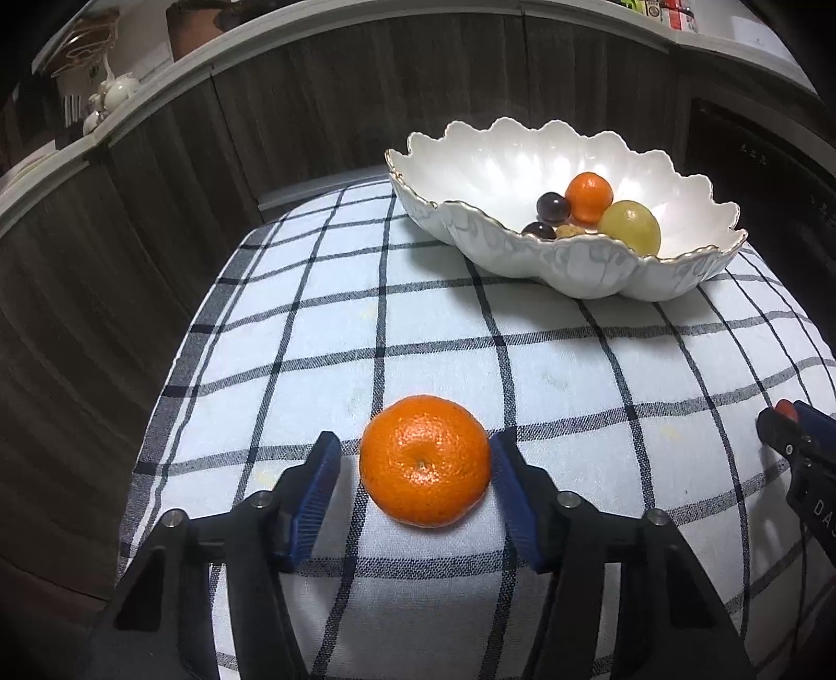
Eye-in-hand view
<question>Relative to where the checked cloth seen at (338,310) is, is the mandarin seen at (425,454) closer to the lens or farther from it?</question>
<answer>closer</answer>
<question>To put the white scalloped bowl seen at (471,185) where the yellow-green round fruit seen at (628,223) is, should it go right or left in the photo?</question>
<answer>right</answer>
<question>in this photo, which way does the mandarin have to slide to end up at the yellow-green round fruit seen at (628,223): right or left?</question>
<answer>right</answer>
